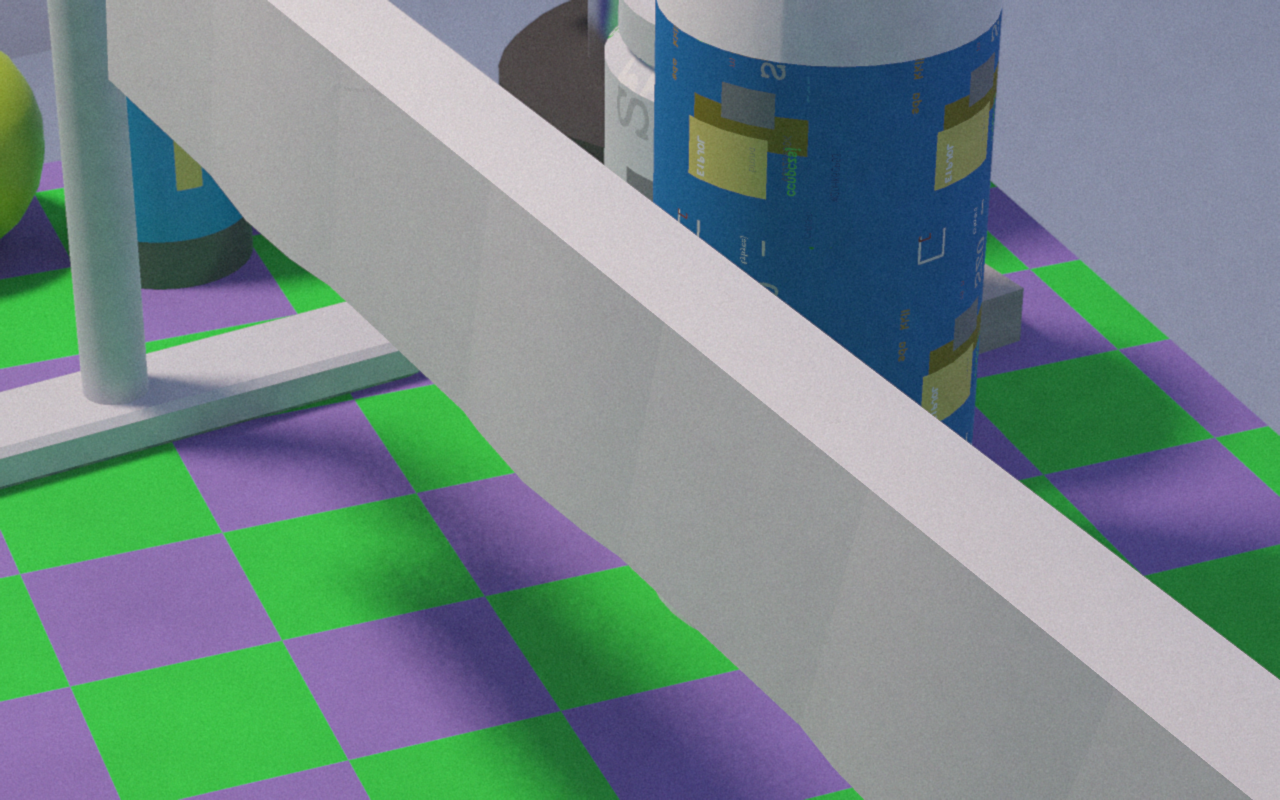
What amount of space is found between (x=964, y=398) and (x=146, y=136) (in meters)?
0.262

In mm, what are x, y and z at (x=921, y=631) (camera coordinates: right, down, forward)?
(42, 35, 484)

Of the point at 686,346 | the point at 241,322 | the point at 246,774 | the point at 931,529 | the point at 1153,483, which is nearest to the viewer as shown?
the point at 931,529

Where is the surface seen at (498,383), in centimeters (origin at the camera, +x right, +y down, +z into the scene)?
(-2.6, -0.3, 59.2)

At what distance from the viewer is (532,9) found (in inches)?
135.99

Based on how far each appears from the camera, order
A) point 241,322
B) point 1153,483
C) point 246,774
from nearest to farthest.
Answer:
point 246,774 < point 1153,483 < point 241,322

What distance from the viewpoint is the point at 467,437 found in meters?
0.837

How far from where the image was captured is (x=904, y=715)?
492mm

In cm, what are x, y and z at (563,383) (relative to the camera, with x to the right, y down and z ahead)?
(-1.3, -0.3, 56.8)

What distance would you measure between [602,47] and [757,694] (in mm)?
267

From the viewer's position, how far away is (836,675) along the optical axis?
1.667ft

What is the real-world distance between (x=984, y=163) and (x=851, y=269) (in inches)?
1.59

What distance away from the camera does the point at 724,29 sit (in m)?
0.681

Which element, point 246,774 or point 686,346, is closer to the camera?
point 686,346

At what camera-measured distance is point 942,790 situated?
0.486 metres

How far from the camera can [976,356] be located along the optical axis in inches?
29.29

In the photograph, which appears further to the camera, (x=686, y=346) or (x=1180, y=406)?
(x=1180, y=406)

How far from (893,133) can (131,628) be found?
0.716ft

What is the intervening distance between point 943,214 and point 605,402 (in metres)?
0.169

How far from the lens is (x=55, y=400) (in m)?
0.828

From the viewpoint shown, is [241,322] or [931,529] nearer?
[931,529]

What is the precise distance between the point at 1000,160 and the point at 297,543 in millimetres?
2406

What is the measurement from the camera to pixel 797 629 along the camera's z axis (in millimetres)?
517
